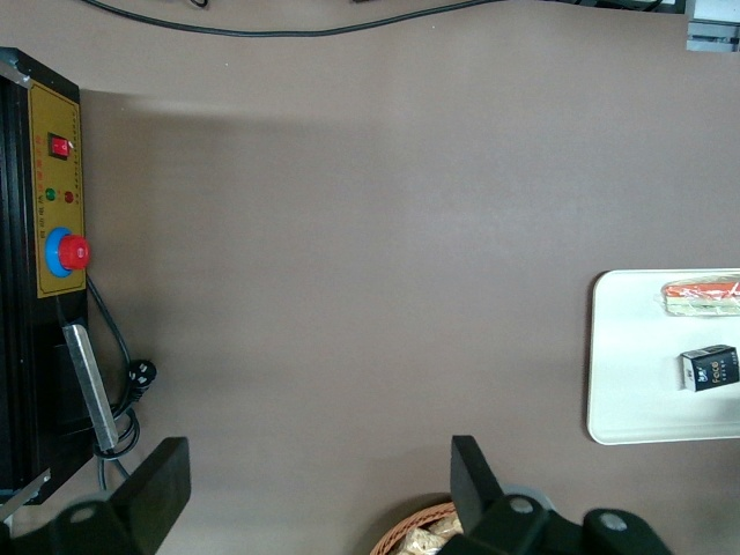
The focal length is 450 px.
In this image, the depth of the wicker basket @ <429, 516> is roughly 612 mm.
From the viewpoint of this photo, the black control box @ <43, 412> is 456 mm away.
